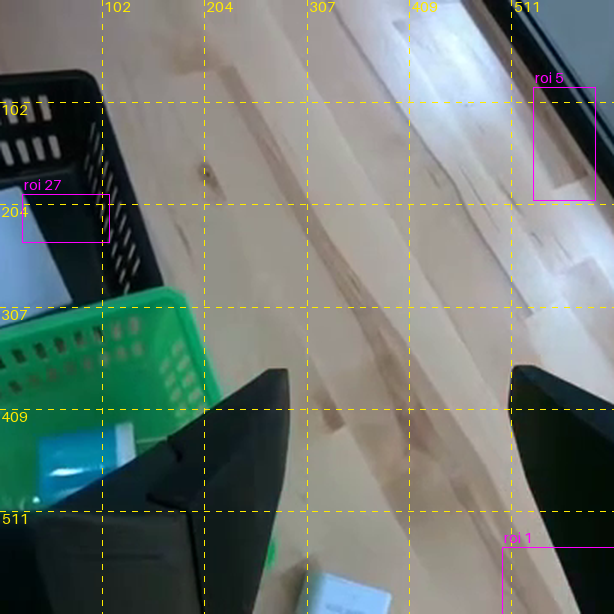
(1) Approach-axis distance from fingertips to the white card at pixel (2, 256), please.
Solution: Approximately 135 mm
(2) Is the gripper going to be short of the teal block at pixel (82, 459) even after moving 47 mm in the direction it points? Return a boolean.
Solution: True
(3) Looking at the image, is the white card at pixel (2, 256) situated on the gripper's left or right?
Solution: Left
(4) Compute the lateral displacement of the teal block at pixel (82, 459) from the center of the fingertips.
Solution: 116 mm left
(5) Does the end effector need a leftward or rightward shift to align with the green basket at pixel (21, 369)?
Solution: Left
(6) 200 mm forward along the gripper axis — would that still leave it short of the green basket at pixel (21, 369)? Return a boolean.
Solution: False
